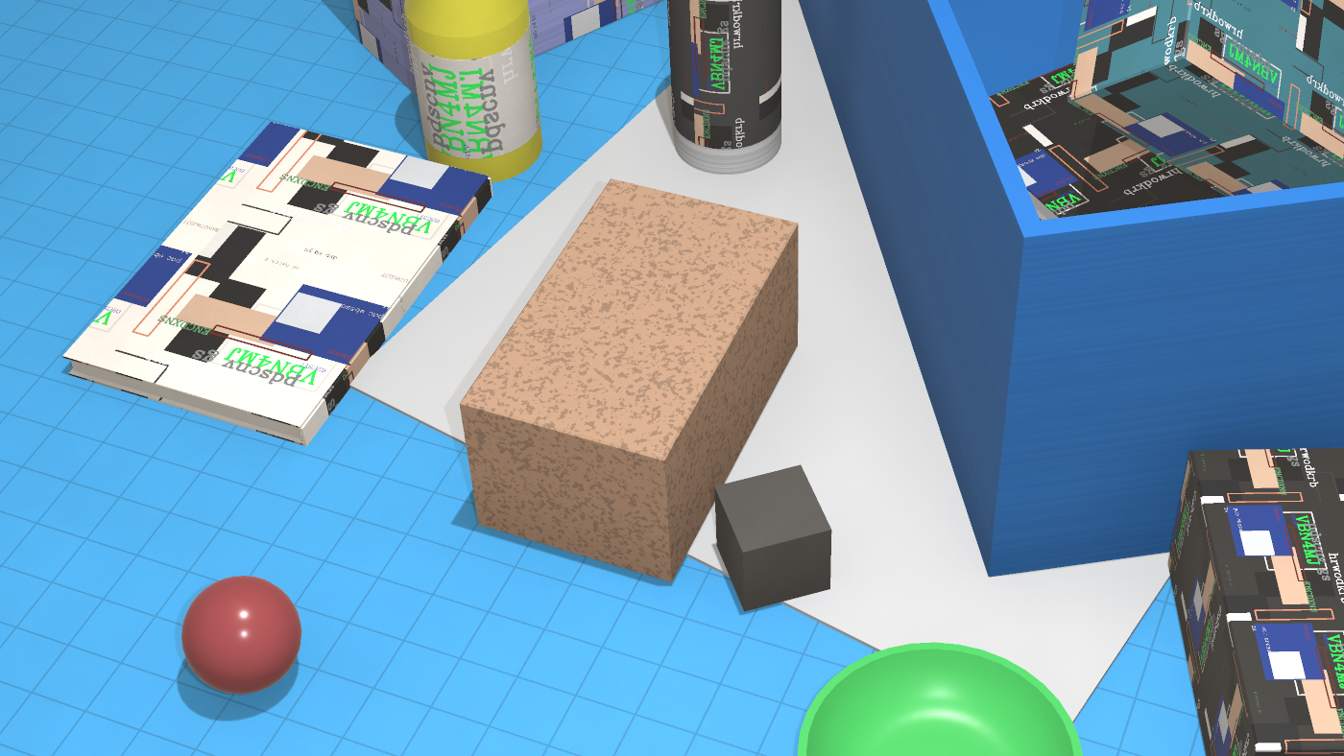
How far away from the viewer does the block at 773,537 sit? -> 76.3cm
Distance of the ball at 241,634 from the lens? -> 73.8cm
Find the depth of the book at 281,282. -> 91.0cm
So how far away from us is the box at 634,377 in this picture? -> 77.5cm
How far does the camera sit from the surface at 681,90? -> 94.5cm
